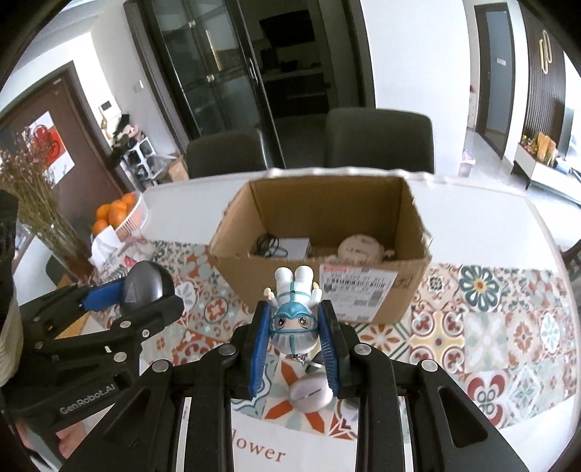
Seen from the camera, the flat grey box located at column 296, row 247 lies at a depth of 391 mm.
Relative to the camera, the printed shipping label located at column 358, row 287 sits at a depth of 225 mm.
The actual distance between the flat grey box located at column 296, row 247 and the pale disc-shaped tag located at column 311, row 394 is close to 241 mm.
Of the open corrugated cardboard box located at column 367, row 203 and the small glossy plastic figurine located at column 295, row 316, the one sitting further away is the open corrugated cardboard box.
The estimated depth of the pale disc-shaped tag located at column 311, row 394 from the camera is 235 mm.
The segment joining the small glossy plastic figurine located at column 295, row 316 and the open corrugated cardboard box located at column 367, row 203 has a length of 252 mm.
